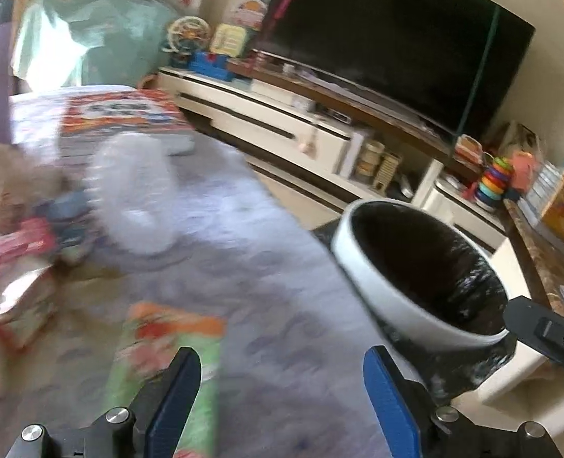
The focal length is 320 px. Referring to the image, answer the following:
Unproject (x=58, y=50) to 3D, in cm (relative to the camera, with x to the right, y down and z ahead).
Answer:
(-108.3, -94.0, 112.4)

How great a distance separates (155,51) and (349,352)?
1.742 meters

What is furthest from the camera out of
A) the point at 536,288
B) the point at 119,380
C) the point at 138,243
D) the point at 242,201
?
the point at 536,288

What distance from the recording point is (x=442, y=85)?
1125mm

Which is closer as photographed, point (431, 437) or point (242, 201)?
point (431, 437)

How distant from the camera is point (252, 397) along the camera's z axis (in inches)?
5.67

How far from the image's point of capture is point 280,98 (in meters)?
1.333

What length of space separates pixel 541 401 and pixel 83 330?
1.167 m

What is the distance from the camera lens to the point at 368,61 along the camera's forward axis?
1222mm

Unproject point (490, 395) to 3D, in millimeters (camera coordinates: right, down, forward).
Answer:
(575, 428, 654)

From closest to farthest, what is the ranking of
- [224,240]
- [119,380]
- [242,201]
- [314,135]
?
[119,380] → [224,240] → [242,201] → [314,135]

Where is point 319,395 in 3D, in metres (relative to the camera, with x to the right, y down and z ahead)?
(0.020, 0.088, 0.154)

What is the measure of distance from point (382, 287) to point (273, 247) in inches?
3.34

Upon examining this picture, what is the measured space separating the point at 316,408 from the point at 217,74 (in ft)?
5.157

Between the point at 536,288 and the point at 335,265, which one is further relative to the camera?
the point at 536,288

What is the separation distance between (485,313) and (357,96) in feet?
3.945

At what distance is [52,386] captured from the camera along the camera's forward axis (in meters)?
0.112

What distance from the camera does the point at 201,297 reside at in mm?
184

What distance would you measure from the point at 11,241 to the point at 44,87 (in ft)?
5.628

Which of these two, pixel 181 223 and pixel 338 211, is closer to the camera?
pixel 181 223

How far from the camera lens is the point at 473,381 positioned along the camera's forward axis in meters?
0.174

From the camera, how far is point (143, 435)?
0.061 m

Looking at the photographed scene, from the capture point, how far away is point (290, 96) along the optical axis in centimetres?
131.4
